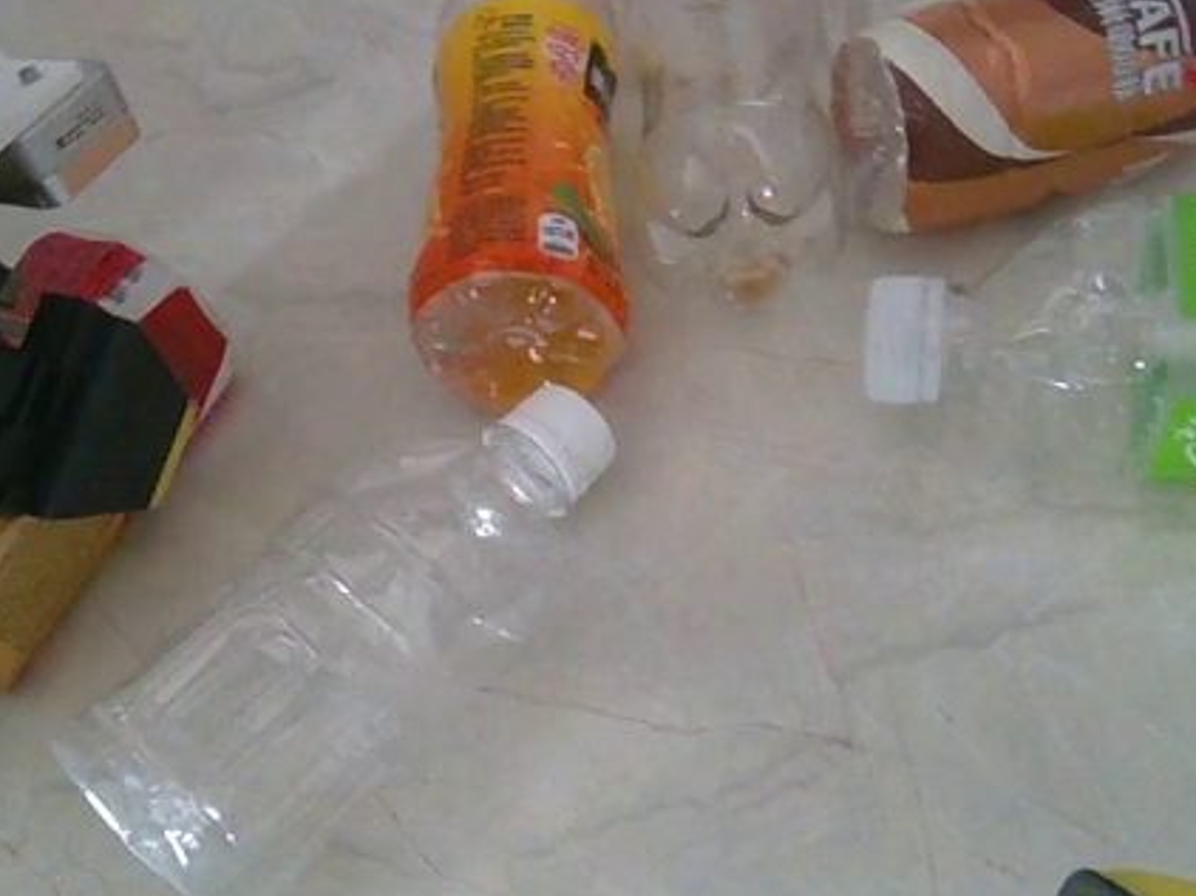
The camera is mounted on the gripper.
Q: Would rotating the camera to the right push the white cap at x=905, y=316 further from the centre of view?
A: no
Q: When the white cap at x=905, y=316 is pulled away from the orange bottle at x=522, y=301, which side of the white cap at x=905, y=316 goes first, right or left?
A: right
